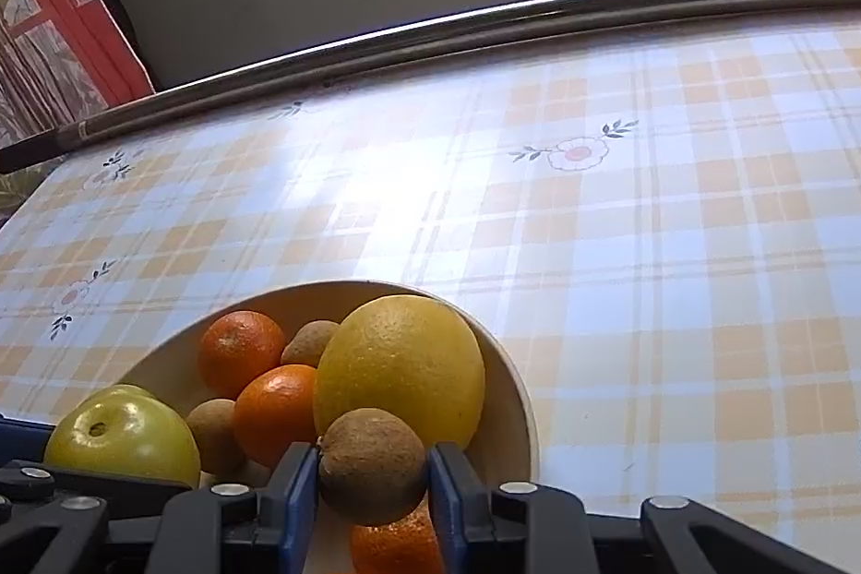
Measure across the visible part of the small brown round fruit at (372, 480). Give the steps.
Physical span ~ 2.4 cm
Opposite edges: (372, 409), (372, 525)
Apparent span = 525 - 409 = 116 px
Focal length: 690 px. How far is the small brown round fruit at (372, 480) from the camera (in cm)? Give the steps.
Distance = focal length * physical span / apparent span = 690 * 2.4 / 116 = 14.3 cm
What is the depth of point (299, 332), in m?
0.272
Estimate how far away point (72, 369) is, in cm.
35.8
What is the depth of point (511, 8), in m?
0.438
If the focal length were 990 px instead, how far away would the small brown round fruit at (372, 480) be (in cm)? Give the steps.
Distance = focal length * physical span / apparent span = 990 * 2.4 / 116 = 20.5 cm
